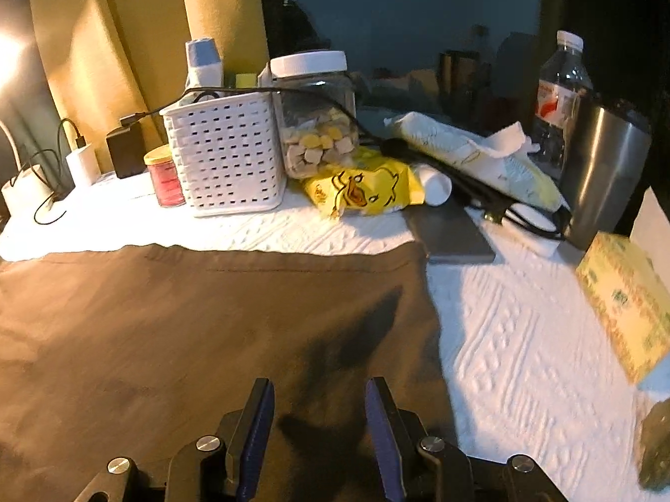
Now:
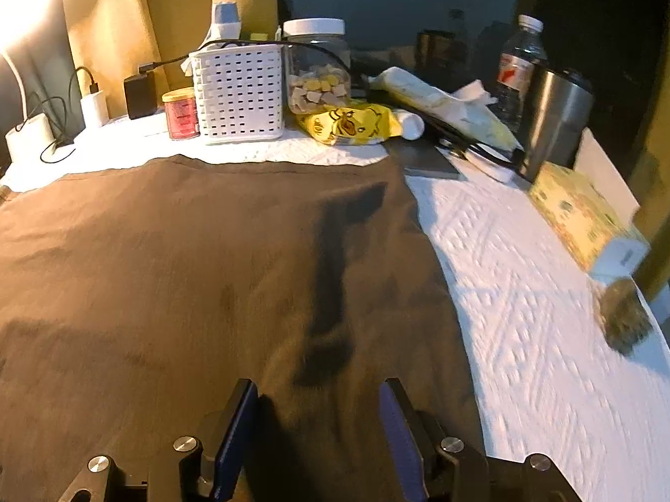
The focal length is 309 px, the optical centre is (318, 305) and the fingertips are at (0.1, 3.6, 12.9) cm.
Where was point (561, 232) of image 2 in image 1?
[611, 328]
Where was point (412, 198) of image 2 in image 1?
[432, 312]
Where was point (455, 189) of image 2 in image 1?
[489, 280]
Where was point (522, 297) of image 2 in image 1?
[552, 454]
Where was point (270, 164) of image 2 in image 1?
[259, 256]
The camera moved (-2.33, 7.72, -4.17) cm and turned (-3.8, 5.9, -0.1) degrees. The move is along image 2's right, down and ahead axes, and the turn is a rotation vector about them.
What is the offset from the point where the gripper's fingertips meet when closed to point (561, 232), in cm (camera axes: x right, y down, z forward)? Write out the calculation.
In image 1: (611, 328)
Lens distortion: too large to triangulate
Depth by eye ≈ 22.1 cm
Right of the camera ≈ 23.2 cm
Down from the camera ≈ -7.0 cm
Offset = (right, down, depth) - fingertips = (23.2, -7.0, 22.1) - (0.1, 3.6, 12.9) = (23.1, -10.6, 9.2) cm
Between the fingers? no
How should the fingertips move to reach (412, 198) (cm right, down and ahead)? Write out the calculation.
In image 1: (432, 312)
Lens distortion: too large to triangulate
Depth by eye ≈ 22.4 cm
Right of the camera ≈ 7.3 cm
Down from the camera ≈ -8.4 cm
Offset = (right, down, depth) - fingertips = (7.3, -8.4, 22.4) - (0.1, 3.6, 12.9) = (7.2, -12.0, 9.5) cm
Between the fingers? no
